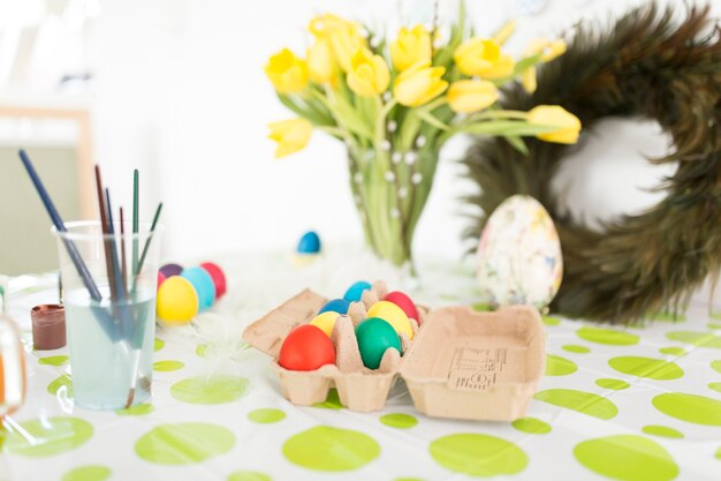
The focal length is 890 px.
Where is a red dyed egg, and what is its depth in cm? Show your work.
Location: (306, 348)
Edges: (279, 354), (332, 345)
Apparent size = √((332 - 279)² + (354 - 345)²) = 54 px
True size ≈ 4.5 cm
Distance = focal length · true size / apparent size = 890 · 4.5 / 54 = 74.2 cm
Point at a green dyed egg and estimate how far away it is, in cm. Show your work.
Location: (376, 340)
Edges: (370, 368), (380, 318)
Apparent size = √((380 - 370)² + (368 - 318)²) = 51 px
True size ≈ 4.4 cm
Distance = focal length · true size / apparent size = 890 · 4.4 / 51 = 76.8 cm
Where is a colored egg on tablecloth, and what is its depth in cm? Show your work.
Location: (520, 255)
Edges: (520, 195), (520, 303)
Apparent size = 303 - 195 = 108 px
True size ≈ 12.2 cm
Distance = focal length · true size / apparent size = 890 · 12.2 / 108 = 100.5 cm
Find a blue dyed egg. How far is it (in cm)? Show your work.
Location: (202, 285)
Edges: (191, 268), (211, 305)
Apparent size = √((211 - 191)² + (305 - 268)²) = 42 px
True size ≈ 4.7 cm
Distance = focal length · true size / apparent size = 890 · 4.7 / 42 = 99.6 cm
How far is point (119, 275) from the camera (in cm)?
71.7
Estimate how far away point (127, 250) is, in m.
0.720
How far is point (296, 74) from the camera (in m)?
1.009
